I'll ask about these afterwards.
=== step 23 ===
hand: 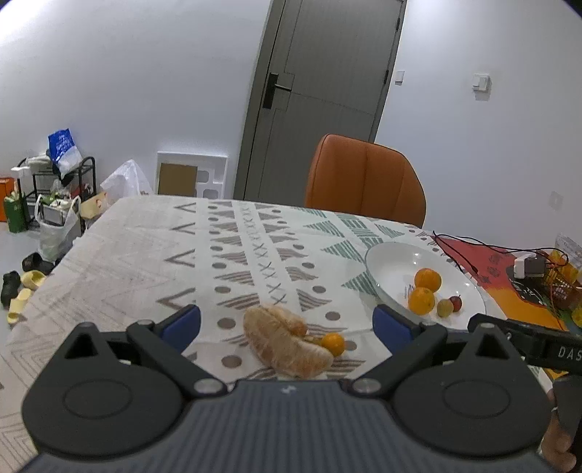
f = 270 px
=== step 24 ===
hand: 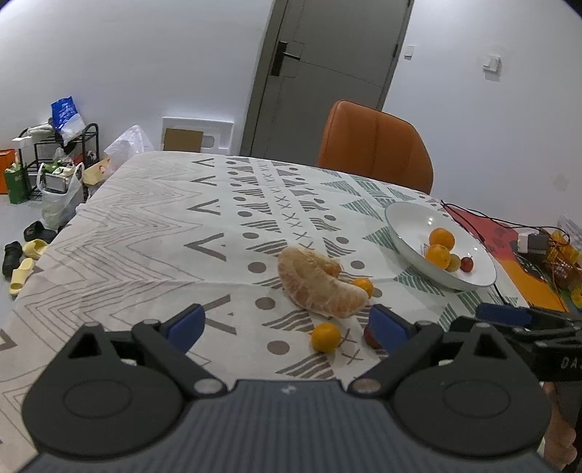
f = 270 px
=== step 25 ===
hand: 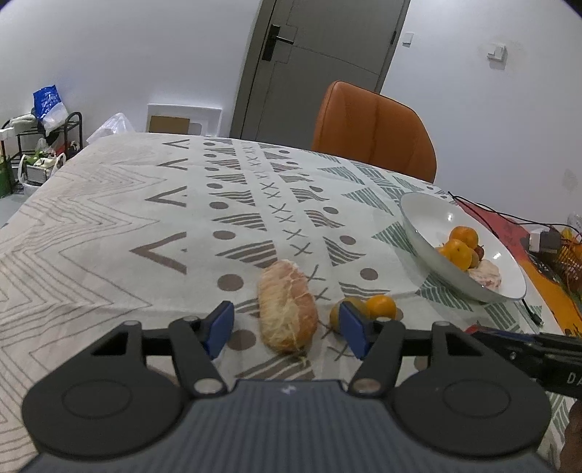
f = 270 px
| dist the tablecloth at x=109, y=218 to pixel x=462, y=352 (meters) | 0.26 |
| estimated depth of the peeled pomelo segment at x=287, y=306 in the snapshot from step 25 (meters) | 0.17 |
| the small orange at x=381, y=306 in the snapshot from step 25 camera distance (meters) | 0.18 |
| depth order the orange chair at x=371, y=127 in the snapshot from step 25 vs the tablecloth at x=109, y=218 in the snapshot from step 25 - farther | orange chair |
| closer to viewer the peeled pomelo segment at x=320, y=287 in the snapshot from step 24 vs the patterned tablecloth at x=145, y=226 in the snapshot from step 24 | peeled pomelo segment |
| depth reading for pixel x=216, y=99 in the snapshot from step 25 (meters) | 1.40 |
